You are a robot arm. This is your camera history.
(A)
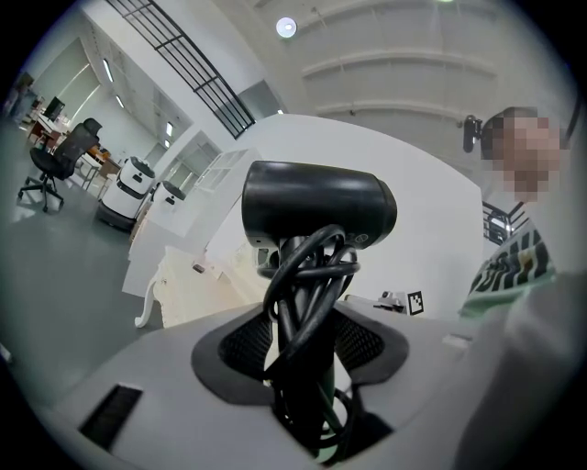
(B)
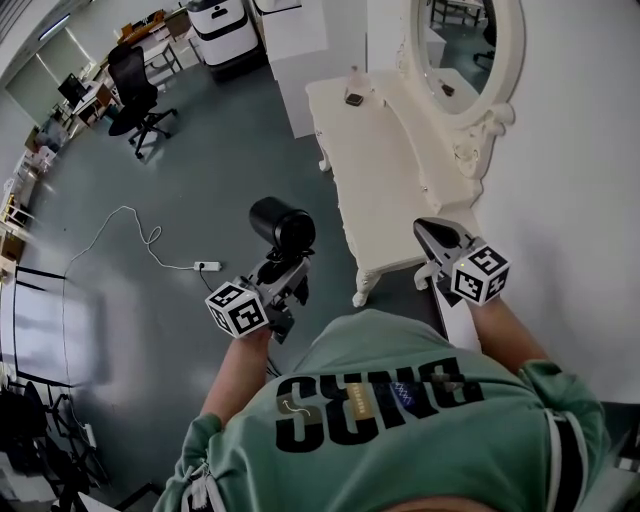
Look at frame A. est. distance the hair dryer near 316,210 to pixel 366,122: 4.75 meters.
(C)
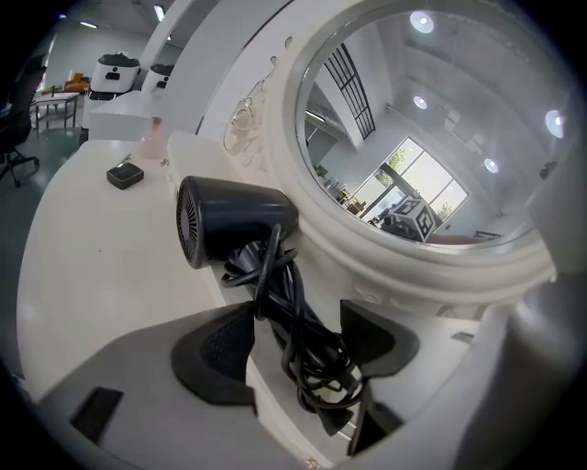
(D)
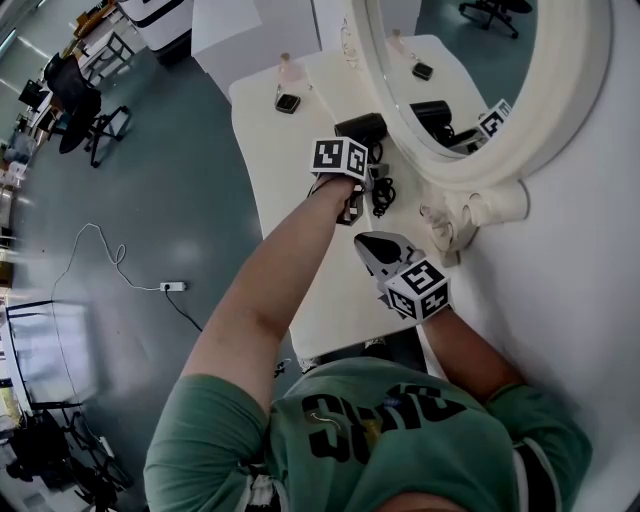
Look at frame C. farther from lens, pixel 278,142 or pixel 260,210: Pixel 278,142.
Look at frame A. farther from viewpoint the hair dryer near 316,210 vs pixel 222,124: Pixel 222,124.
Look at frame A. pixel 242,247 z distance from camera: 0.97 meters.
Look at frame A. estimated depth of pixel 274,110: 3.75 meters.
